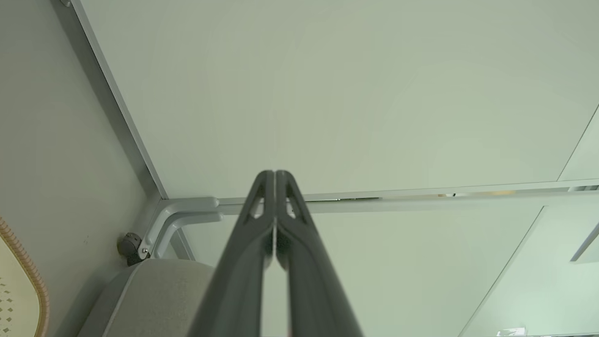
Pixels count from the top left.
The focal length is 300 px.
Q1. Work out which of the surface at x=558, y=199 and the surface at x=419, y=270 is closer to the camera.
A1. The surface at x=558, y=199

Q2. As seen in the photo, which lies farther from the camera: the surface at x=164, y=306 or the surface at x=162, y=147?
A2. The surface at x=162, y=147

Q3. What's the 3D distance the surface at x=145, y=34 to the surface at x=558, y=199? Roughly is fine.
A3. 117 cm

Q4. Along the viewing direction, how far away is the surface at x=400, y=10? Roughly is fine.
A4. 59 cm

